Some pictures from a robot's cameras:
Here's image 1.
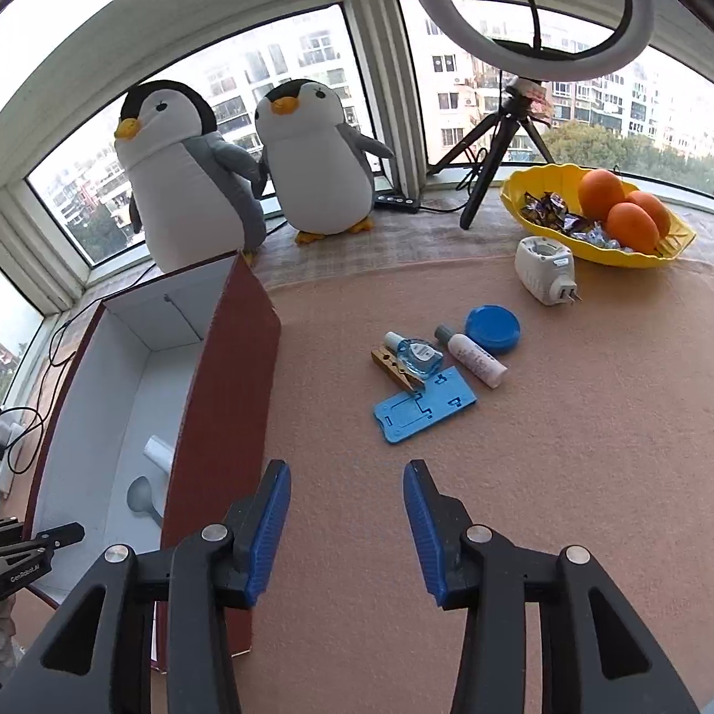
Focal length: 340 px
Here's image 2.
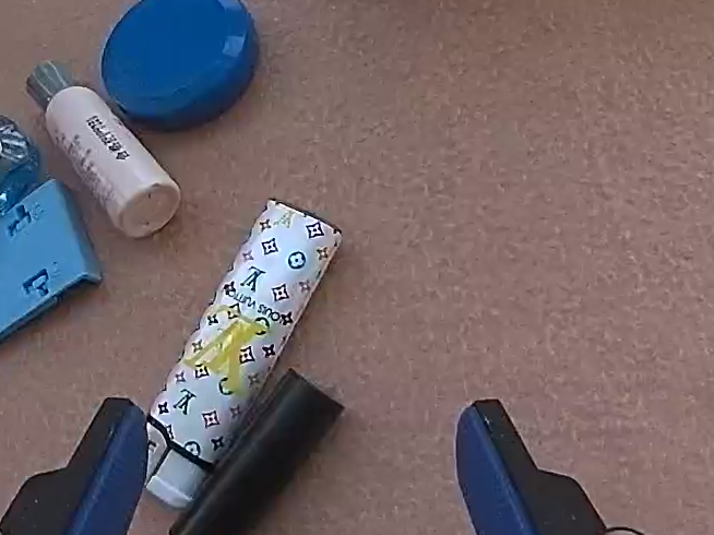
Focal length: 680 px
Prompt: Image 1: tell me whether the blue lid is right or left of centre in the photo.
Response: right

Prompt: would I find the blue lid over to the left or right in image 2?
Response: left

